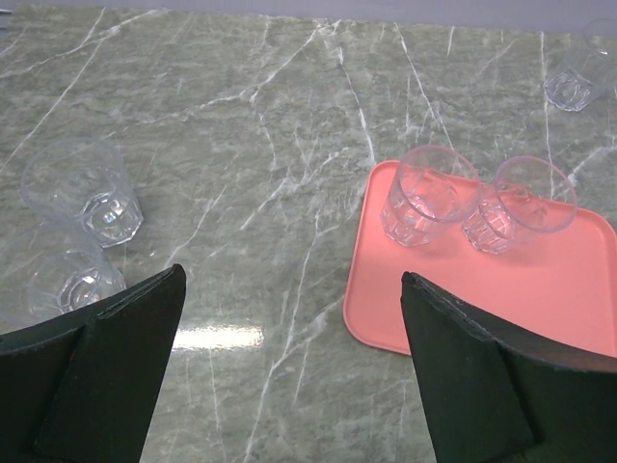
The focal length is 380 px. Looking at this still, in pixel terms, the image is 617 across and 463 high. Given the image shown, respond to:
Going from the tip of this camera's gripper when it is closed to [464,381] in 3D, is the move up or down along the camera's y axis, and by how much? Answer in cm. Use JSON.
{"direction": "down", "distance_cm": 1.8}

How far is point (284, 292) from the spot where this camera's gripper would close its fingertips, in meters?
0.249

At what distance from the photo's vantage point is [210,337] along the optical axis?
37.0 cm

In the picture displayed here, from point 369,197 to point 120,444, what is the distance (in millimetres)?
379

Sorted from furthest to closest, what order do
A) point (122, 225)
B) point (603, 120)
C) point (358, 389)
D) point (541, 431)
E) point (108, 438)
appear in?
point (603, 120) → point (122, 225) → point (358, 389) → point (108, 438) → point (541, 431)

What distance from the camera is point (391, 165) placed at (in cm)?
45.7

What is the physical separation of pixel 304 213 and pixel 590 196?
1.223 ft

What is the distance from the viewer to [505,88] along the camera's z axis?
0.538 metres

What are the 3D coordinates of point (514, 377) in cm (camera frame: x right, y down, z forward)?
(3.8, 2.6, 6.8)

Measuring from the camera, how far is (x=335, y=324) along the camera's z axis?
1.270 feet

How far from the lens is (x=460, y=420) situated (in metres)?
0.092

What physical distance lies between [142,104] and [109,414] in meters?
0.451

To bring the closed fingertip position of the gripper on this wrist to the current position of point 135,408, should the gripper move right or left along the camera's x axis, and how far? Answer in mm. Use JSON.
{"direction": "left", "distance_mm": 44}

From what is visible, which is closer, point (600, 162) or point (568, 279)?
point (568, 279)

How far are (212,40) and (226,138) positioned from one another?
0.163m

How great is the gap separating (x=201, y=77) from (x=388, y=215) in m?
0.304

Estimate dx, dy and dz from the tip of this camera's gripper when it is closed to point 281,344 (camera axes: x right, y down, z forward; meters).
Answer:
(-0.019, 0.092, 0.225)

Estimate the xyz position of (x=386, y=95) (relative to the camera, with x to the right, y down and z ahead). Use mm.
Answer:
(107, -187, 509)

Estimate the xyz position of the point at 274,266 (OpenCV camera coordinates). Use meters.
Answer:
(-0.035, 0.035, 0.403)

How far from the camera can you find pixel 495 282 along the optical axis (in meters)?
0.419

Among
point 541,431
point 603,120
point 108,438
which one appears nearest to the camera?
point 541,431

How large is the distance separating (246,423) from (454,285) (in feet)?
0.844

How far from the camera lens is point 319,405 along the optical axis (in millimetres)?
356

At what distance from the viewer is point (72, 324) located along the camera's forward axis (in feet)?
0.291

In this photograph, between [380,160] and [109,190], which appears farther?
[380,160]

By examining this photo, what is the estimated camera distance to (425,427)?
35.8cm

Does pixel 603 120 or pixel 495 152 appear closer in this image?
pixel 495 152
